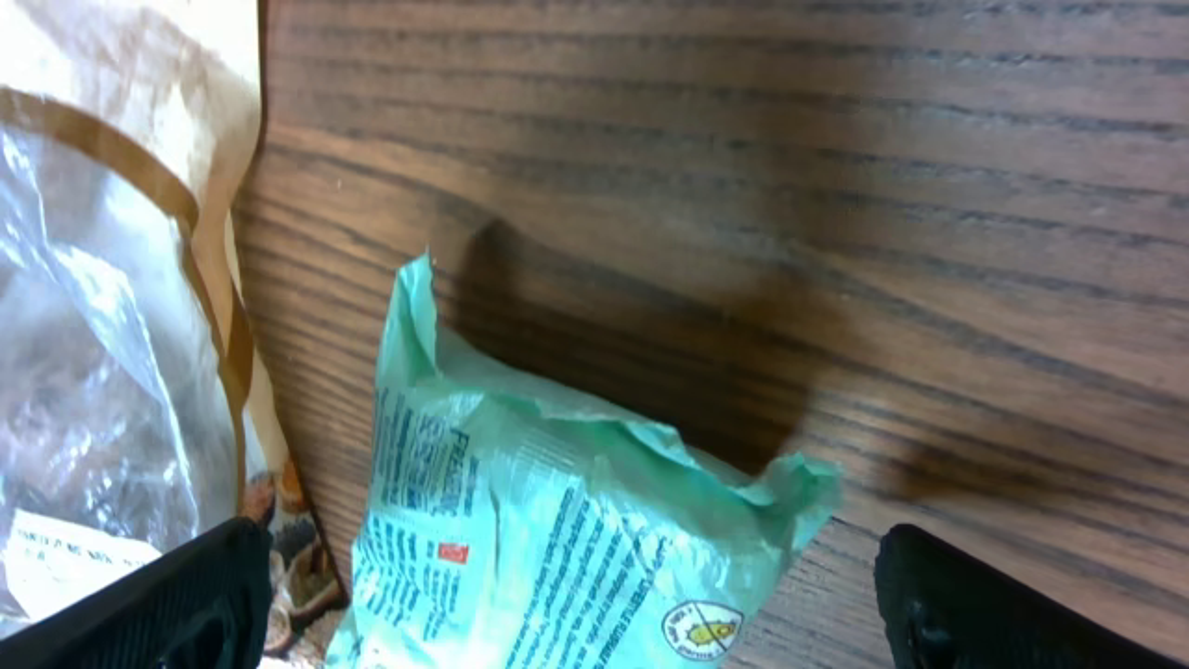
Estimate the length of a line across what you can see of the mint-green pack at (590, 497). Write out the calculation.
Actual size ≈ 7.1 cm
Edges: (374, 461), (812, 535)
Apparent size = √((812 - 374)² + (535 - 461)²) = 444 px
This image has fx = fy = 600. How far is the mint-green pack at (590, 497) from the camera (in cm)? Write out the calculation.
Depth = focal length · actual size / apparent size = 600 · 7.1 / 444 = 9.6 cm
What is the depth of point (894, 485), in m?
0.105
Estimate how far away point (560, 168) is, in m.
0.107
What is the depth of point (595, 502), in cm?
8.7
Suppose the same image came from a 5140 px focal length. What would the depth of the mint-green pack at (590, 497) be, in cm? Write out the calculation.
Depth = focal length · actual size / apparent size = 5140 · 7.1 / 444 = 82.2 cm
